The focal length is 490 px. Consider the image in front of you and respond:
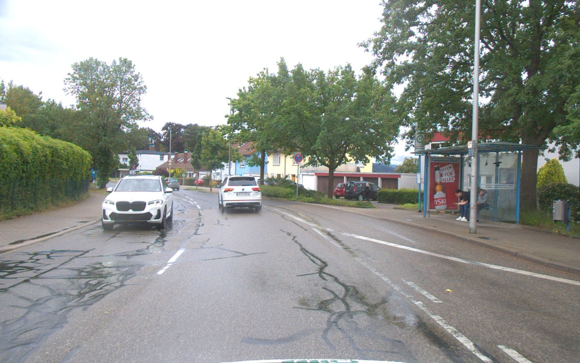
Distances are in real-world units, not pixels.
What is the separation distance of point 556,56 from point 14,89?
53573mm

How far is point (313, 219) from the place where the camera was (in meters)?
18.2

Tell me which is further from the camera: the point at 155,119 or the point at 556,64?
the point at 155,119

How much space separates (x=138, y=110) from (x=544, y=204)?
39007mm

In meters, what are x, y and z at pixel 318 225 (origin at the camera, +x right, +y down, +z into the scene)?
(0.79, 1.45, 15.85)

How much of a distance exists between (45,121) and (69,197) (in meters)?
30.1

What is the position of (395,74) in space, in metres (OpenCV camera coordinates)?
(3.70, -3.64, 17.96)

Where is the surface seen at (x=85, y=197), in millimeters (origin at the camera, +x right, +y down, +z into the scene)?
(-13527, 1173, 31507)

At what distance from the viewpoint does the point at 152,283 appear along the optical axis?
24.5 ft

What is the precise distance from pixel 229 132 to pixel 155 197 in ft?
97.1

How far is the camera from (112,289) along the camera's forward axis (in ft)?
23.1

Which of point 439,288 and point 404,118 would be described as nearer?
point 439,288

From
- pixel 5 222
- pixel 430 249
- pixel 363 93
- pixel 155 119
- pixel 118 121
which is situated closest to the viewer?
pixel 430 249

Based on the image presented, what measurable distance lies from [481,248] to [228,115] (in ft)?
125

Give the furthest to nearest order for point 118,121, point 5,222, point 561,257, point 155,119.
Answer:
point 155,119 > point 118,121 > point 5,222 > point 561,257

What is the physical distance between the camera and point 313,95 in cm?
3474

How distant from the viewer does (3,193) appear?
16.5 metres

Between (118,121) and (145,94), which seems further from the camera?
(145,94)

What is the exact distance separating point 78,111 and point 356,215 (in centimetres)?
3644

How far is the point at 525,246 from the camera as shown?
10.0m

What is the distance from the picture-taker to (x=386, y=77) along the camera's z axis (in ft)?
64.3

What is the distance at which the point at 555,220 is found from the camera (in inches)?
597

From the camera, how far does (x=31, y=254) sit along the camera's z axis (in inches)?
409
